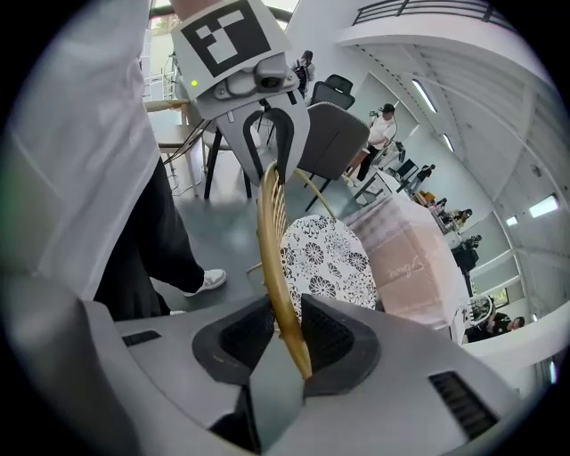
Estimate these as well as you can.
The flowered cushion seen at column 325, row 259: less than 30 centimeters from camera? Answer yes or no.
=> no
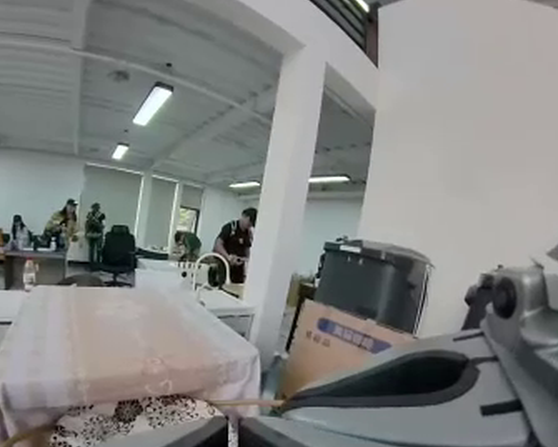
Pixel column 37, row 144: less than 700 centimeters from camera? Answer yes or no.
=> yes
